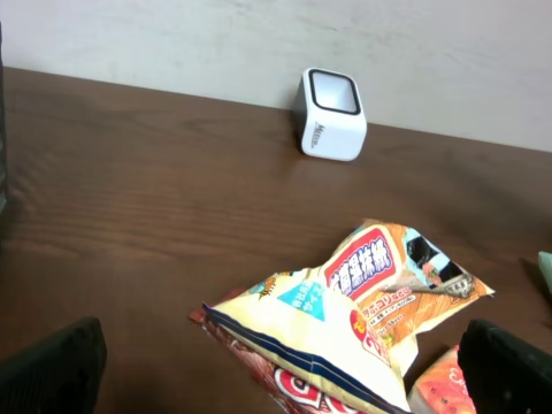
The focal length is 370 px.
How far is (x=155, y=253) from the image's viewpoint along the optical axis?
31.5 cm

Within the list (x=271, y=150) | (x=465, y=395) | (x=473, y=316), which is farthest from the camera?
(x=271, y=150)

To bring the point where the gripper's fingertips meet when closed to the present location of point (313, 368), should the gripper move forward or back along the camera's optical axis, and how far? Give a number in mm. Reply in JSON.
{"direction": "forward", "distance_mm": 129}

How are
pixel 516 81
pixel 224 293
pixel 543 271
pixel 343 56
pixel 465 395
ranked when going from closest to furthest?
pixel 465 395
pixel 224 293
pixel 543 271
pixel 343 56
pixel 516 81

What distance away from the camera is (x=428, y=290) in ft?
1.006

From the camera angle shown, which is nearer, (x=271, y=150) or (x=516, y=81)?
(x=271, y=150)

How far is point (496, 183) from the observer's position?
0.606m

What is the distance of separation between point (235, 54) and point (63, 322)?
0.443m

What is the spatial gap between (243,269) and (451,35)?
1.770ft

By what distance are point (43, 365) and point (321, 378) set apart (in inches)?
7.21

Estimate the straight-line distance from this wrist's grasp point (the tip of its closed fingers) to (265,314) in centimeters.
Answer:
14.3

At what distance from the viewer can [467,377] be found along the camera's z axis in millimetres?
89

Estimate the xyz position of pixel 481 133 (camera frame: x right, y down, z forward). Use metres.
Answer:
(0.414, -0.147, 0.745)

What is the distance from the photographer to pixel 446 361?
26.9 centimetres

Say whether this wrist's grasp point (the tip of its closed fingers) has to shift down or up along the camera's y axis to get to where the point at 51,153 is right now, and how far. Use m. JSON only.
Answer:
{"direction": "up", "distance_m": 0.089}

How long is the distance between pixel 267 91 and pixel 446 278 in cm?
41.2

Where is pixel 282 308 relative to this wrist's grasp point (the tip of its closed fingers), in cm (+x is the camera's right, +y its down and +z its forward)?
(0.4, 3.1, 14.1)

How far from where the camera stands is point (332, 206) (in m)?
0.435

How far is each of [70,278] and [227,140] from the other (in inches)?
10.84

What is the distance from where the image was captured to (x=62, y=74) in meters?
0.530

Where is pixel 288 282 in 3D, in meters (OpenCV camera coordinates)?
(0.008, 0.051, 0.251)

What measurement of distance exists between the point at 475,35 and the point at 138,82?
21.62 inches

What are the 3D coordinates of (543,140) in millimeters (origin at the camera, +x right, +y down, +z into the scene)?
(574, -142, 789)

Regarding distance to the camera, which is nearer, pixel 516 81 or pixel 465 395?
pixel 465 395

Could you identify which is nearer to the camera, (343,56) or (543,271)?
(543,271)

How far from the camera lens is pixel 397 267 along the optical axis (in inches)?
11.62

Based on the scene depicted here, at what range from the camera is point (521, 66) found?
665 millimetres
